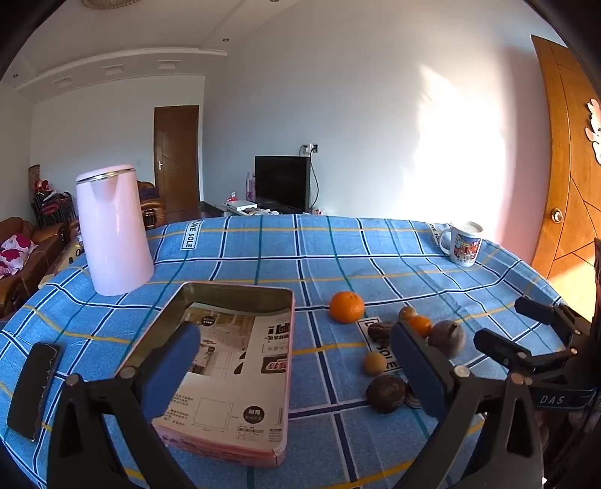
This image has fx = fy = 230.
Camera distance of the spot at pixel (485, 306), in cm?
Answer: 30.3 cm
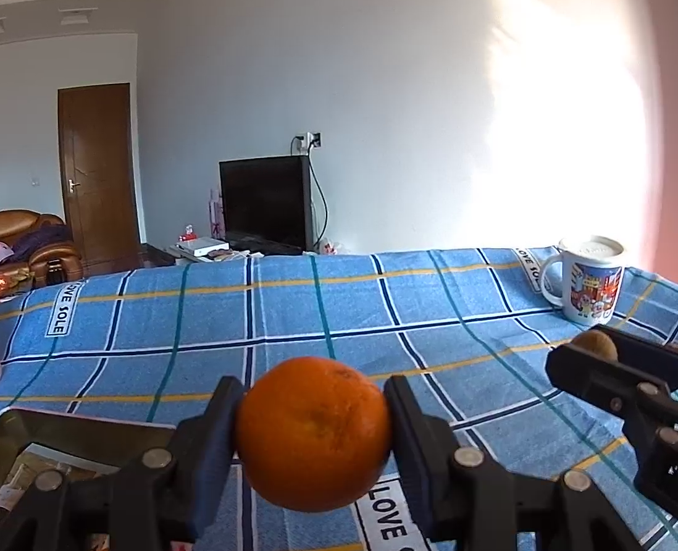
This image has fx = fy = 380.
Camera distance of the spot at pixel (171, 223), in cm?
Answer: 333.4 cm
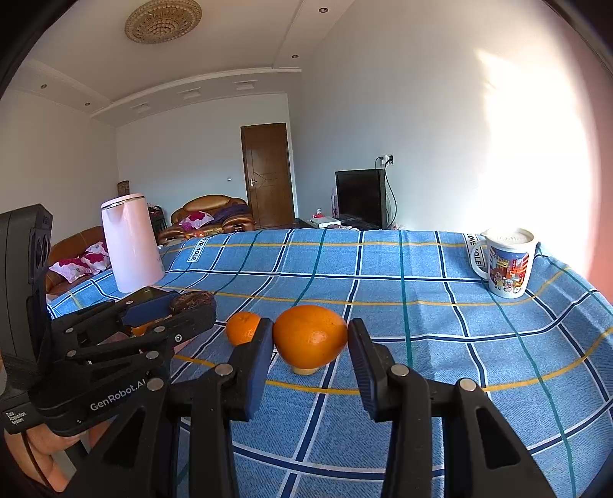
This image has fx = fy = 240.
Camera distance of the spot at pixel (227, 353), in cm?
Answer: 24.5 cm
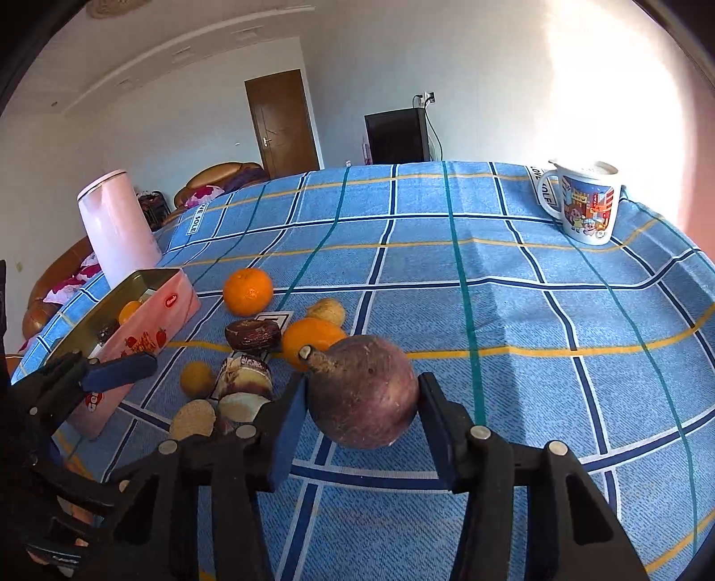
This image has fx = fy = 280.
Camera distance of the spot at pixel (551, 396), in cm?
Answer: 12.3 cm
